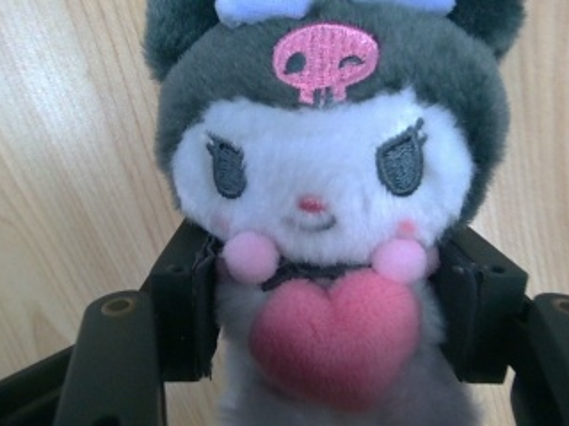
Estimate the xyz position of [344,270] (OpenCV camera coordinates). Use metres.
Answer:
(0.011, 0.011, 0.074)

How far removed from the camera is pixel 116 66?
14.2 cm

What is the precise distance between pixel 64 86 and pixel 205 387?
13.1 centimetres

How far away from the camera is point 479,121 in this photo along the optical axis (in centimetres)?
6.7

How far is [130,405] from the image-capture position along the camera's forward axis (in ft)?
0.155

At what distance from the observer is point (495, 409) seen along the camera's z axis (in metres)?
0.159

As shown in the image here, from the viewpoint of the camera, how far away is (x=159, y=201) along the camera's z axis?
0.149 meters

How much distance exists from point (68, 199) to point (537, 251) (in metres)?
0.184

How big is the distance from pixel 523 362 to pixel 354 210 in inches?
1.54

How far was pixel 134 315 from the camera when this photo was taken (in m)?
0.065

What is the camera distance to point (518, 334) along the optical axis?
6.8 centimetres

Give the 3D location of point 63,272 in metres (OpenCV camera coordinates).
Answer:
(-0.088, 0.024, 0.153)

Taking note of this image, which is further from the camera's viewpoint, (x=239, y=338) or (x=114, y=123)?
(x=114, y=123)

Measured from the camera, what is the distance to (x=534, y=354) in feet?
0.205

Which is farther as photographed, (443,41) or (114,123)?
(114,123)

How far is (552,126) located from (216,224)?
0.446 feet

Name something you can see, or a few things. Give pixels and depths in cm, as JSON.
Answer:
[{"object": "plush toy", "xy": [320, 169], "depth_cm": 6.6}]
